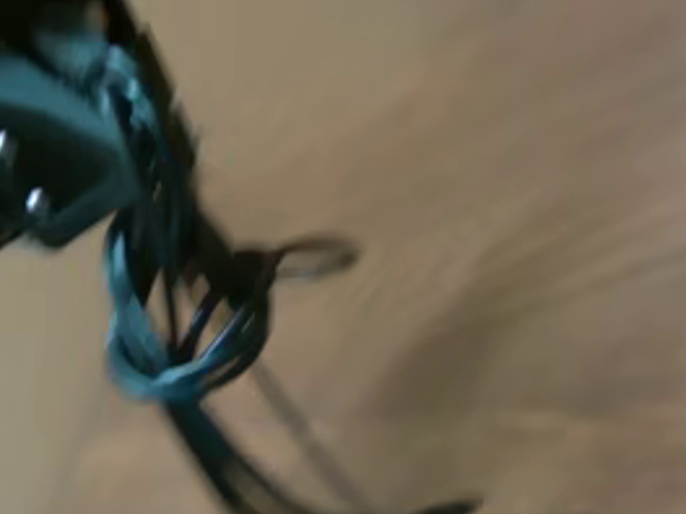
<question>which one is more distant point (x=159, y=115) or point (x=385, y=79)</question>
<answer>point (x=385, y=79)</answer>
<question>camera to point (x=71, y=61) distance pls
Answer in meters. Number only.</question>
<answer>0.235</answer>
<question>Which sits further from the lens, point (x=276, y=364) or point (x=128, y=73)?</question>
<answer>point (x=276, y=364)</answer>
